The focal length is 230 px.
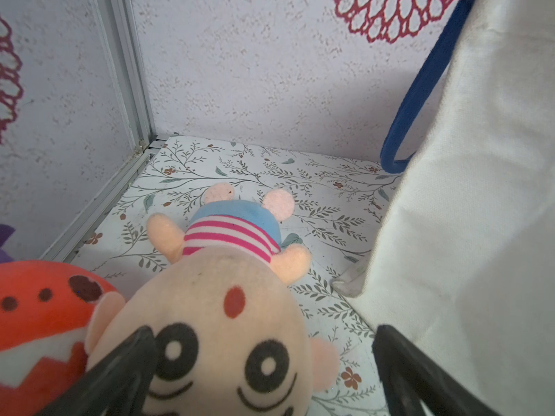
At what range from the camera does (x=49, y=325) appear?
0.109 meters

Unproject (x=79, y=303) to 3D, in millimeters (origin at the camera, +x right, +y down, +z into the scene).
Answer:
(-108, 49, 125)

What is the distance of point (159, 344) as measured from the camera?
0.314 ft

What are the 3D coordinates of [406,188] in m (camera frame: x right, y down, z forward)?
(0.081, -0.012, 0.148)

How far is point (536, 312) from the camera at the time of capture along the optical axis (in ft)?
0.437

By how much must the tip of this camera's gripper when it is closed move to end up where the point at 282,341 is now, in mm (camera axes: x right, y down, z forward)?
(4, 8, 12)

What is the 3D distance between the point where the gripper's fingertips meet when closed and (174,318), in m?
0.044

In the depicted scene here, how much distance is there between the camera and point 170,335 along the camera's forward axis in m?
0.098

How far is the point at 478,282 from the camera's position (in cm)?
15.3

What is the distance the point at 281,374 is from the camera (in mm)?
100

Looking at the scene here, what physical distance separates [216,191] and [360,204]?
210 millimetres

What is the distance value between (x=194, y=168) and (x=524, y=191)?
346mm

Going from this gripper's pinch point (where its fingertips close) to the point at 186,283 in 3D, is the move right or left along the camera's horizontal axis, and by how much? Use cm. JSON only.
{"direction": "left", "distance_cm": 4.4}

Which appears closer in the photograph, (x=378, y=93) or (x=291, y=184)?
(x=291, y=184)

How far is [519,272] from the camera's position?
13.5 centimetres

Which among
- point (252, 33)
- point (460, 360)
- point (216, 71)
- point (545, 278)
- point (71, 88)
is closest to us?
point (545, 278)

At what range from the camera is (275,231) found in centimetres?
20.5

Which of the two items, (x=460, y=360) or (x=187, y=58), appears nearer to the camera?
(x=460, y=360)

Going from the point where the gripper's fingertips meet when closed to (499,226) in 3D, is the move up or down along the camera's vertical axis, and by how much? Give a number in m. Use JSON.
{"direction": "up", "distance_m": 0.040}

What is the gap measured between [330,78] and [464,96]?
307 millimetres

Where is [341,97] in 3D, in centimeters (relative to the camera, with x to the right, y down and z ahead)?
(10.9, -17.9, 40.1)

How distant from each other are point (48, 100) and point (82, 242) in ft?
0.520

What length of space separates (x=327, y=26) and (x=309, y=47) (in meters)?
0.035

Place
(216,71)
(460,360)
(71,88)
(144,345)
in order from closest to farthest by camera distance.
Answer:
(144,345) → (460,360) → (71,88) → (216,71)

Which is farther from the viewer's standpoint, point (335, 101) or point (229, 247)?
point (335, 101)

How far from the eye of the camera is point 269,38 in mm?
354

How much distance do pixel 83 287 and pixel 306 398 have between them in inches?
5.37
